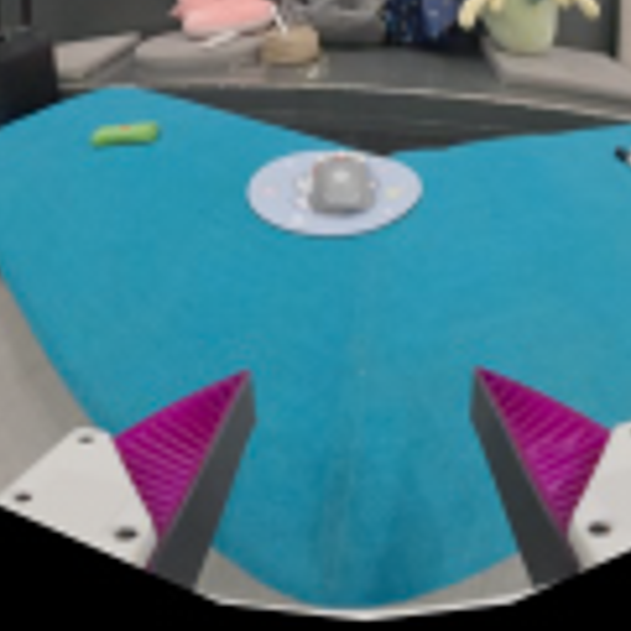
Camera-to-surface at (86, 242) range?
[A] 25 centimeters
[B] 44 centimeters
Answer:
[B]
i need the depth for the surface at (471, 550)
[A] 6 centimeters
[B] 22 centimeters
[C] 11 centimeters
[D] 44 centimeters
Answer:
[B]
What's the z-distance of the surface at (492, 560) from the camera?
[A] 35 centimeters
[B] 58 centimeters
[C] 21 centimeters
[D] 96 centimeters
Answer:
[C]
What's the depth to the surface at (331, 325)?
[A] 108 centimeters
[B] 74 centimeters
[C] 35 centimeters
[D] 51 centimeters
Answer:
[C]
If I'm looking through this camera, how far away is the surface at (325, 440)?
[A] 28 centimeters
[B] 17 centimeters
[C] 10 centimeters
Answer:
[A]
